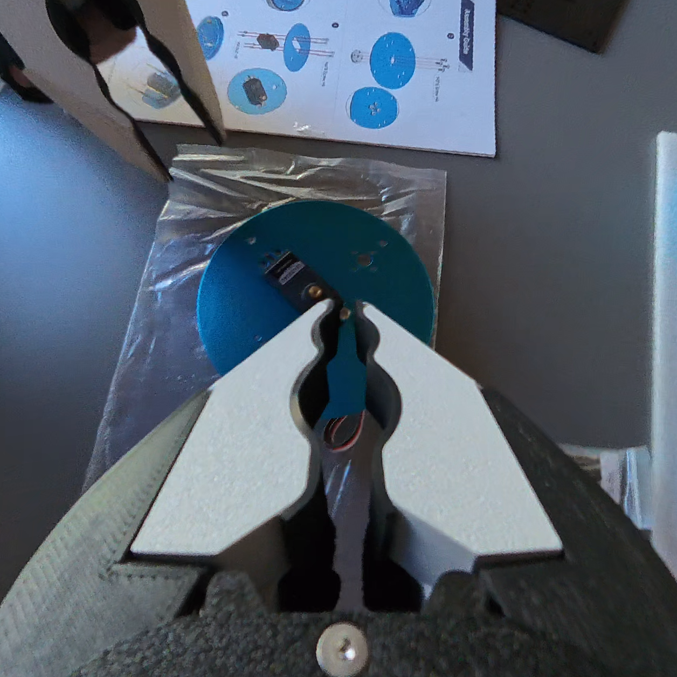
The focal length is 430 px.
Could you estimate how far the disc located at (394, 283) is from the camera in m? 0.229
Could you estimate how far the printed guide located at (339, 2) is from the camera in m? 0.330
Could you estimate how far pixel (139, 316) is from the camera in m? 0.254
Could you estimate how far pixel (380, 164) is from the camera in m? 0.285
